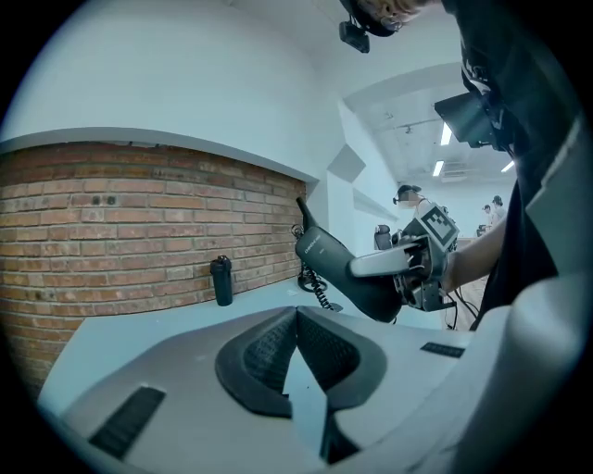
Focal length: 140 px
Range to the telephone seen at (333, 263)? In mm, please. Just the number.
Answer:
181
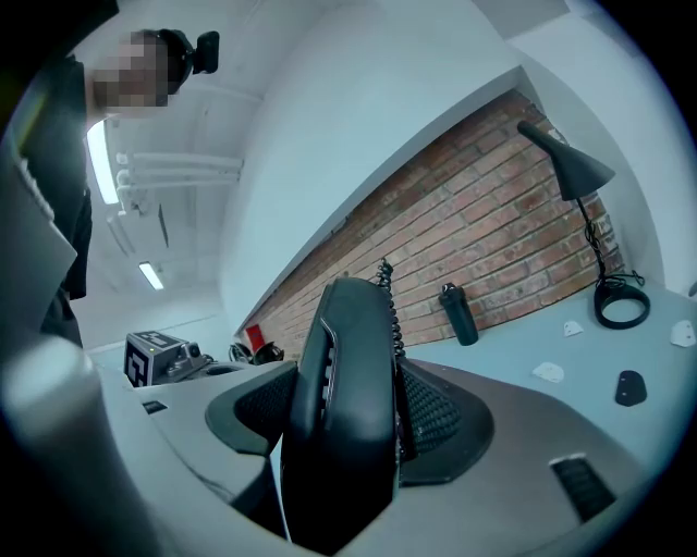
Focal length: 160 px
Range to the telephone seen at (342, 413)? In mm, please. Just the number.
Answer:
71
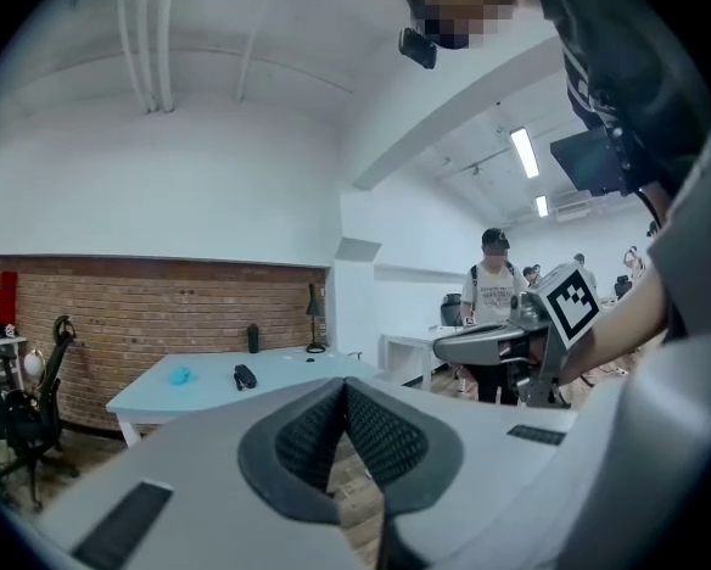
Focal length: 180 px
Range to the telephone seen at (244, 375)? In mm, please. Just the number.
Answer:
683
